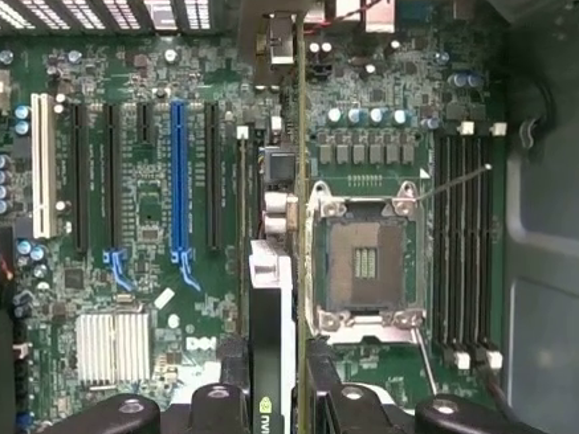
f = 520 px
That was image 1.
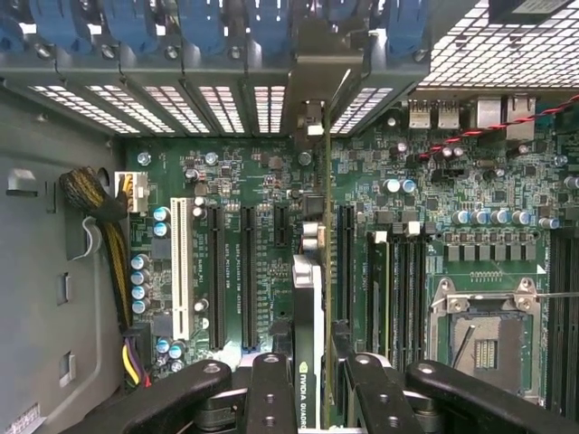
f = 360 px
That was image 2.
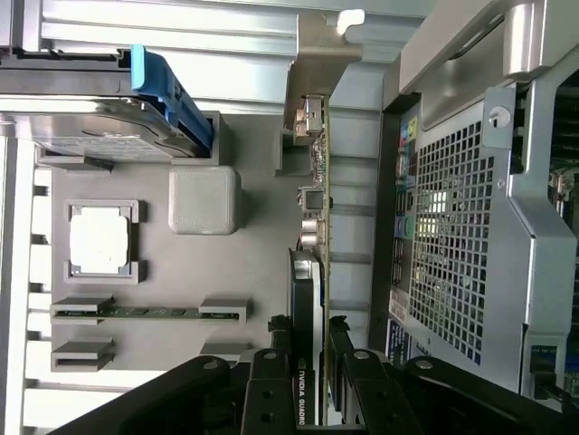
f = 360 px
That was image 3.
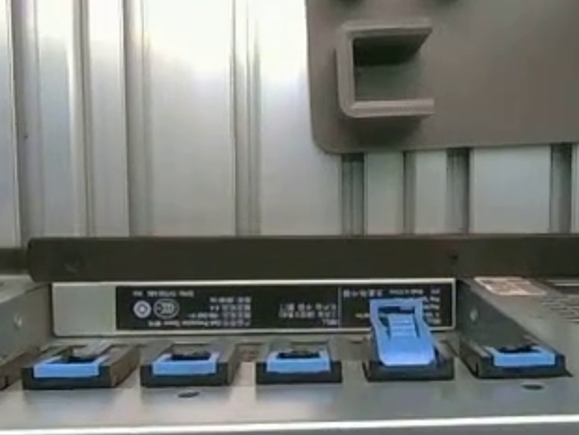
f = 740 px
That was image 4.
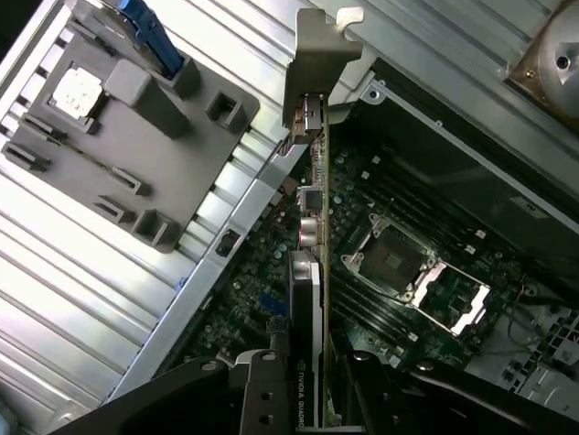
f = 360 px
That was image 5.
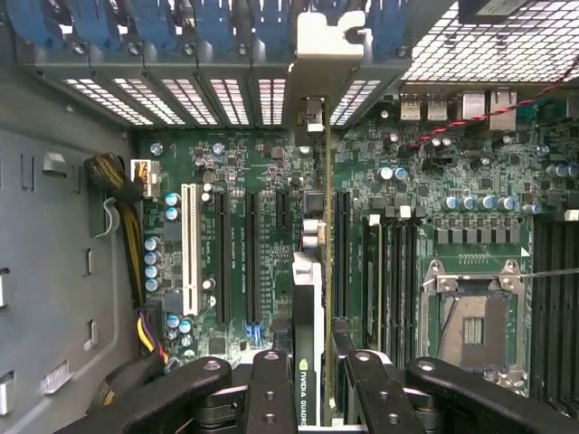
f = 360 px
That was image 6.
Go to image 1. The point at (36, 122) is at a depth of 29.4 cm.
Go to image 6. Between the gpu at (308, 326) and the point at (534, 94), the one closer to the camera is the gpu at (308, 326).
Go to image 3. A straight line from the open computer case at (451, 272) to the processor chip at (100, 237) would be 24.5 cm long.
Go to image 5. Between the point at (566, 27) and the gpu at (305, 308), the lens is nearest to the gpu at (305, 308).
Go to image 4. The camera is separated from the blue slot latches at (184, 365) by 13.4 cm.
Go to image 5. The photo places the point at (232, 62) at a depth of 41.8 cm.
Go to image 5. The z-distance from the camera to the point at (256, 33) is 41.9 cm.
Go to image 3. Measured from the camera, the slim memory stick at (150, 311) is 27.8 cm away.
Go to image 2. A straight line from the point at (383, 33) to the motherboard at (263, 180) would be 12.5 cm long.
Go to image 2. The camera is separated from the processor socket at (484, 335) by 23.4 cm.
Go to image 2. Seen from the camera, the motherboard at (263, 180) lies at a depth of 22.6 cm.
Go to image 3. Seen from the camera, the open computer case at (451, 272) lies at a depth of 18.5 cm.
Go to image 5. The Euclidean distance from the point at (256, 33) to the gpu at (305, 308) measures 37.8 cm.
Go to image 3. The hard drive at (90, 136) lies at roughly 18.4 cm from the camera.
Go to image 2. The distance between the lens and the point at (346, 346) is 12.4 cm.
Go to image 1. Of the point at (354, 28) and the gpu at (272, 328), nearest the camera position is the gpu at (272, 328).
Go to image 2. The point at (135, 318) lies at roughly 22.3 cm from the camera.
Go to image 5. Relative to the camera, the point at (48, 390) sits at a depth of 41.5 cm.
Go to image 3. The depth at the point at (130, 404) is 8.1 cm.
